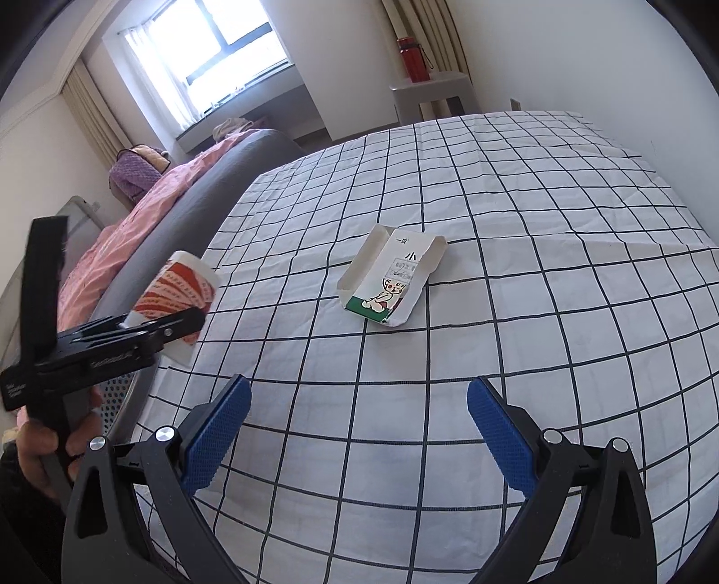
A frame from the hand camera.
Between the point at (292, 396) and the point at (466, 148), the one that lies farther from the camera is the point at (466, 148).
Between the point at (375, 507) and the point at (472, 214), the one that lies farther from the camera is the point at (472, 214).
Between the point at (280, 405) and the point at (312, 339), the one that lies farther from the camera is the point at (312, 339).
